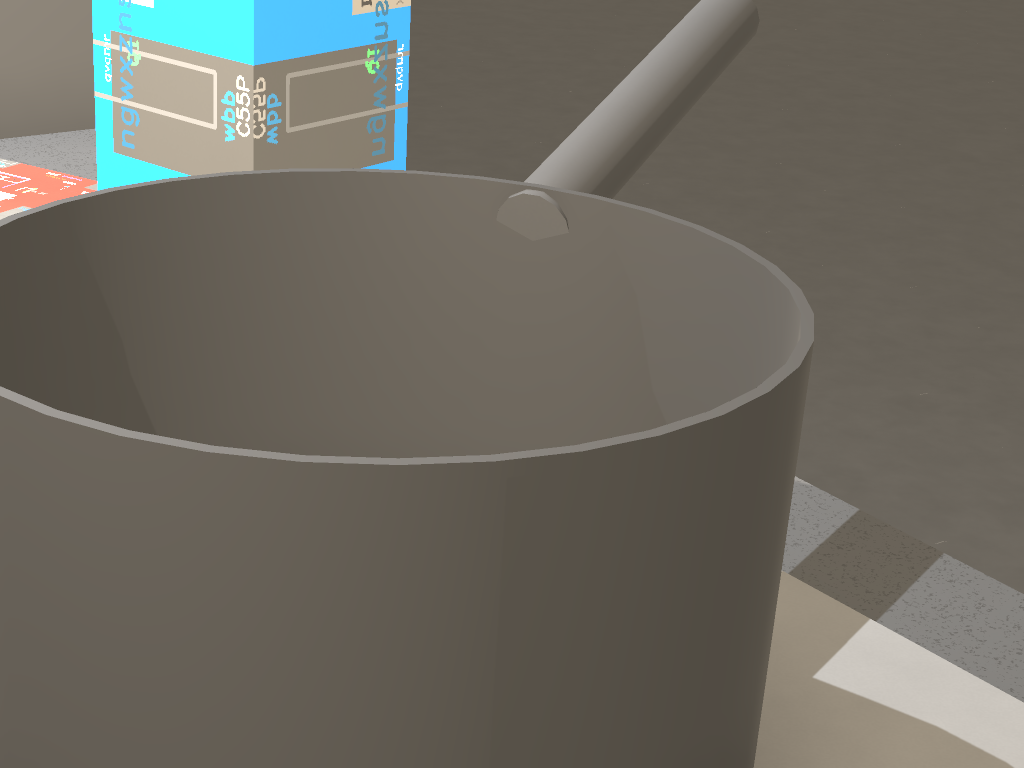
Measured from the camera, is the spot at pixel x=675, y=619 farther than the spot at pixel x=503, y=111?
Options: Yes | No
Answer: No
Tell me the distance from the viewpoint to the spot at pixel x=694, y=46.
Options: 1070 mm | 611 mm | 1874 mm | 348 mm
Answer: 611 mm
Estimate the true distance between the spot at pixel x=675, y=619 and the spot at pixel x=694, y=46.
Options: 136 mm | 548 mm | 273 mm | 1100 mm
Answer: 273 mm
